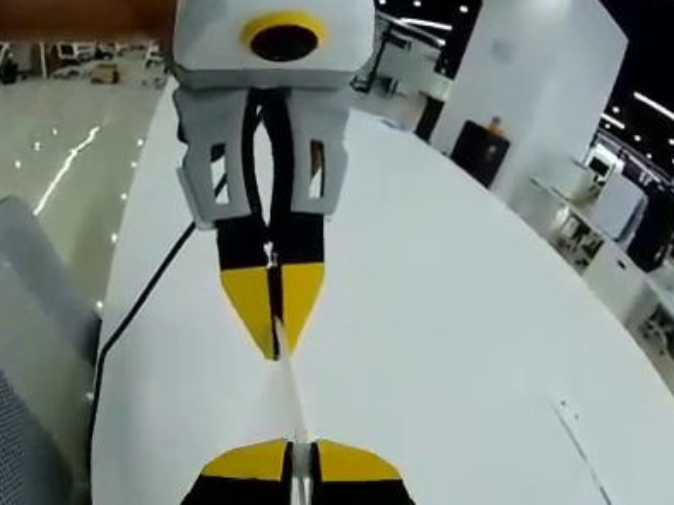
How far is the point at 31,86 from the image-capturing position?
3.409m

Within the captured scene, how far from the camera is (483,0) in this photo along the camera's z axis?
100.52 inches

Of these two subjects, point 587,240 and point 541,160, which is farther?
point 587,240

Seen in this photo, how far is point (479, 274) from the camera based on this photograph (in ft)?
2.253

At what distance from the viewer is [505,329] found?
562 mm

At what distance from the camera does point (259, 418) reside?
30.0 cm

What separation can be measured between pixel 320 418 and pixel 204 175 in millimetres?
261

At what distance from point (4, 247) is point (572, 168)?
9.451 ft

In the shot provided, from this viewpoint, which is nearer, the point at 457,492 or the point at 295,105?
the point at 295,105

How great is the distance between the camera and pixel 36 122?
260.0cm

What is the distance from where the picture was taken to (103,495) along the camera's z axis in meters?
0.185

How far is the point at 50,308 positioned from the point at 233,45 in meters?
0.296

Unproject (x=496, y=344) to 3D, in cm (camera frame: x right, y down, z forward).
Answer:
(25.4, 14.1, 51.8)

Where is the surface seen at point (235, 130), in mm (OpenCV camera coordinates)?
(-46, -56, 155)

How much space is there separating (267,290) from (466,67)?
3.340m

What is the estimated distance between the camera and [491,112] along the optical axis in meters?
2.583

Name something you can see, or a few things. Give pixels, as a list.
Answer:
- bag [291, 384]
- black cable [130, 314]

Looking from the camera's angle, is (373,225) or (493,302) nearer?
(493,302)
